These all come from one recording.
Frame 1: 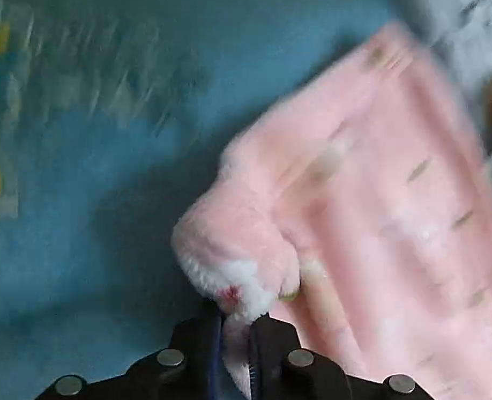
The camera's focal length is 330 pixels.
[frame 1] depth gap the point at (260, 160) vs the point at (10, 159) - 1.7 inches.
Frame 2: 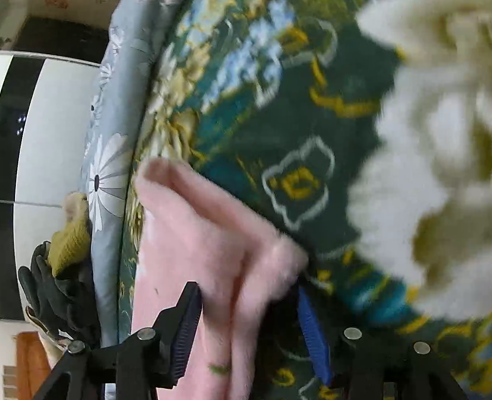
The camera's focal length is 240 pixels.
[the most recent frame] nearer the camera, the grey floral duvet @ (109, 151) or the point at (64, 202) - The grey floral duvet @ (109, 151).
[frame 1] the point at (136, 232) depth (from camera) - 5.0 inches.
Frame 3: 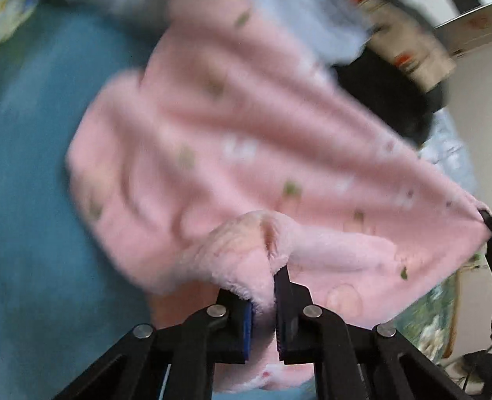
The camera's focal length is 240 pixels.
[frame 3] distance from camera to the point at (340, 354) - 2.0 inches.
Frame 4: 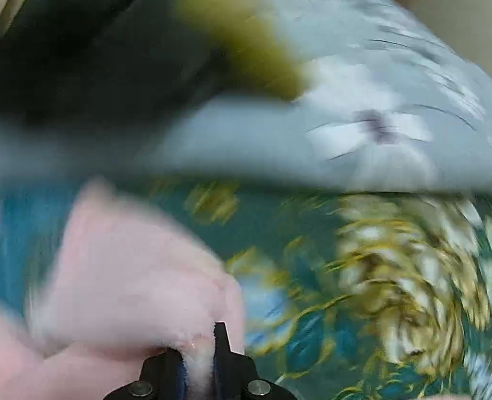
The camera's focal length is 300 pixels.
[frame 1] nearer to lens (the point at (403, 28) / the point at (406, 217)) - The point at (406, 217).
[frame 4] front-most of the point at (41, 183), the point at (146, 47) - The point at (146, 47).
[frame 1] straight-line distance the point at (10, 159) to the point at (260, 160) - 4.1 inches.
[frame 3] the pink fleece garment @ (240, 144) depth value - 6.6 inches.
